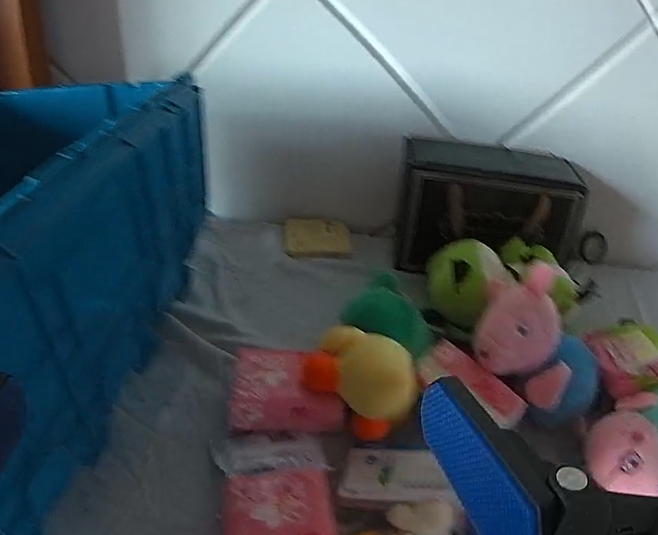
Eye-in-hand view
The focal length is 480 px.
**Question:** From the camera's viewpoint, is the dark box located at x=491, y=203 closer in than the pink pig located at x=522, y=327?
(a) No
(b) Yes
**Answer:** (a) No

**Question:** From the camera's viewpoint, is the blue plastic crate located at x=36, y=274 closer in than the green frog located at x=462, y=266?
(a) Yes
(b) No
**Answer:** (a) Yes

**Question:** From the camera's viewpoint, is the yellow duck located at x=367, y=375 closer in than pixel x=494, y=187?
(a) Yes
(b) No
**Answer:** (a) Yes

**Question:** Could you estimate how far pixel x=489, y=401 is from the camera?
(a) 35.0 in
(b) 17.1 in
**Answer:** (b) 17.1 in

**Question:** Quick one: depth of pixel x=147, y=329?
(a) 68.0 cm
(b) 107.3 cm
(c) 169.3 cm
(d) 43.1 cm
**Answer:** (d) 43.1 cm

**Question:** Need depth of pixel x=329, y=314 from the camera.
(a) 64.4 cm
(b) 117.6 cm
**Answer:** (a) 64.4 cm

